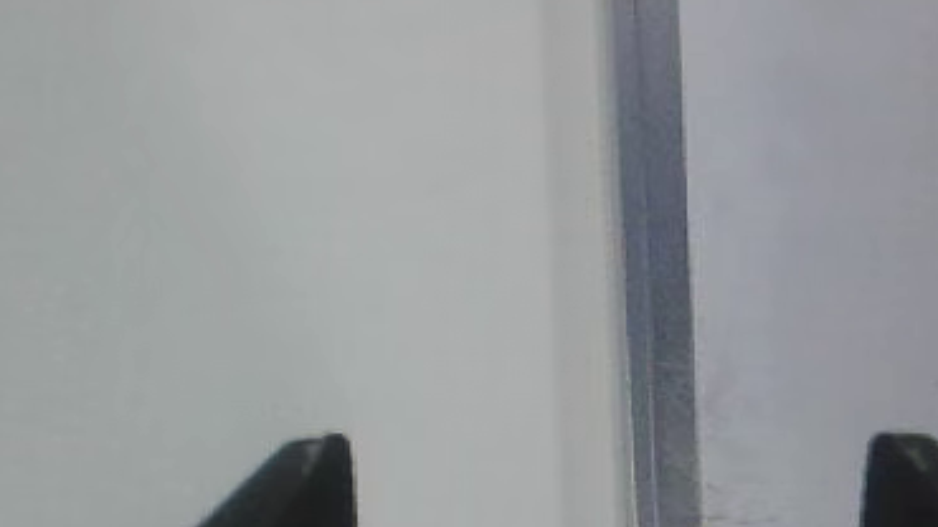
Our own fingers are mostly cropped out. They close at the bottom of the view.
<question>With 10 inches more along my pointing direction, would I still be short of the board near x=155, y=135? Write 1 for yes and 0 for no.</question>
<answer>0</answer>
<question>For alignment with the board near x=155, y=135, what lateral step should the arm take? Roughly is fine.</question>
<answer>4 inches left, approximately.</answer>
